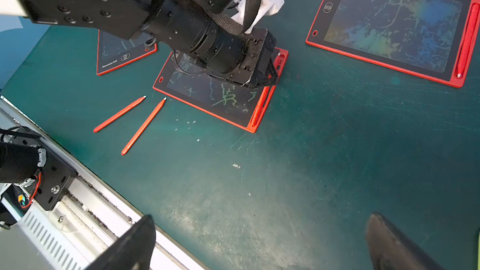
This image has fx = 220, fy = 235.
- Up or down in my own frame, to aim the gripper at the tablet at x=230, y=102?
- In the gripper's frame, pointing straight at the tablet at x=230, y=102 requires the gripper to move down.
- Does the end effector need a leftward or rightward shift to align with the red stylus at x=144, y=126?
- Compared with the jaws, the red stylus at x=144, y=126 is off to the left.
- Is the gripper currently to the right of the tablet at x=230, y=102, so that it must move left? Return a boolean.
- true
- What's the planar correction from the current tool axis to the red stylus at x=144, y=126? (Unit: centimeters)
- In gripper coordinates, pointing the fingers straight at the red stylus at x=144, y=126 calls for a shift of 20.8 centimeters left and 11.7 centimeters down.
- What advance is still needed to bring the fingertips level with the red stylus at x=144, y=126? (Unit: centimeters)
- Along where the gripper points, the separation between its tips and the red stylus at x=144, y=126 is 27.4 centimeters.
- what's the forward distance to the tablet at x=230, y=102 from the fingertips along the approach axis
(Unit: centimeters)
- To be level with the tablet at x=230, y=102, the gripper must still advance 27.4 centimeters.
